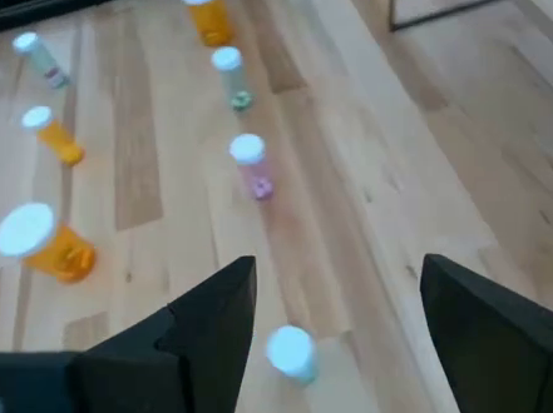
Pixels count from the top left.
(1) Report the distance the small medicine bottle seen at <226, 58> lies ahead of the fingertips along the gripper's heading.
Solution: Roughly 12.4 inches.
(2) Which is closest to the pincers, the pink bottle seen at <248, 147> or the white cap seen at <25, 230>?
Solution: closer: the pink bottle
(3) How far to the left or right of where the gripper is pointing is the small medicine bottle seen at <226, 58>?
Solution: 3.3 inches to the left to line up with the small medicine bottle seen at <226, 58>.
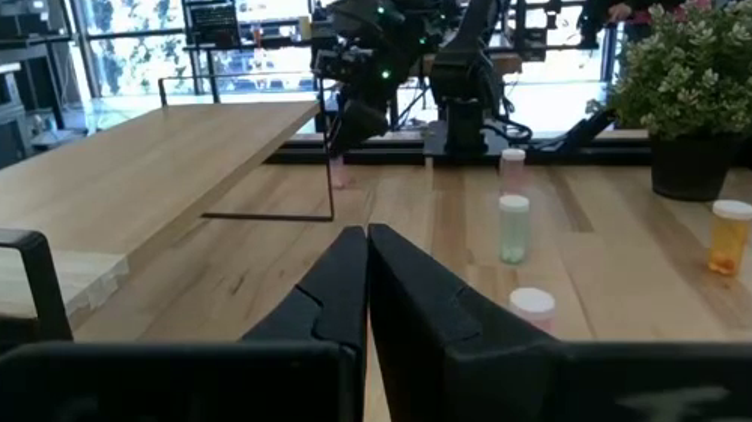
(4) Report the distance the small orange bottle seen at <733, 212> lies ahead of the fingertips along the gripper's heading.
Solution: Roughly 10.6 inches.
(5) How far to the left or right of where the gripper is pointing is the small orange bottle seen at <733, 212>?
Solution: 13.2 inches to the right to line up with the small orange bottle seen at <733, 212>.
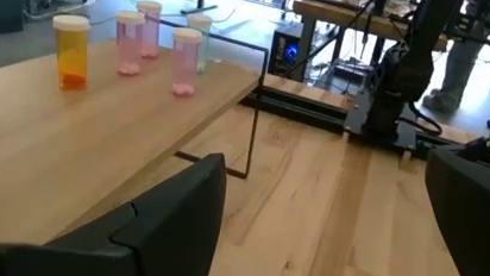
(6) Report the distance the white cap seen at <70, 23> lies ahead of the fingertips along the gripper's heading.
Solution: Roughly 8.9 inches.
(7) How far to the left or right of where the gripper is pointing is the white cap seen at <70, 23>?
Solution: 7.7 inches to the left to line up with the white cap seen at <70, 23>.
